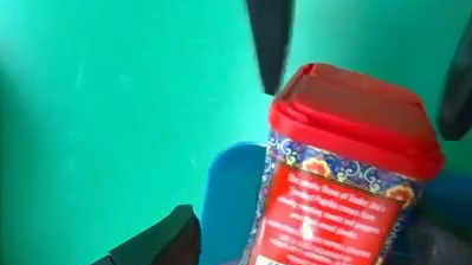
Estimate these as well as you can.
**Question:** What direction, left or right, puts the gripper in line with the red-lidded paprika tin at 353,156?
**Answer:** Right.

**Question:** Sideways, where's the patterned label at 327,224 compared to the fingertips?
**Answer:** Right by 0.5 cm.

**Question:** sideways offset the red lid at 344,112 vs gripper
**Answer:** Right by 1.0 cm.

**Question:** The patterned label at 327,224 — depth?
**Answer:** 10.1 cm.

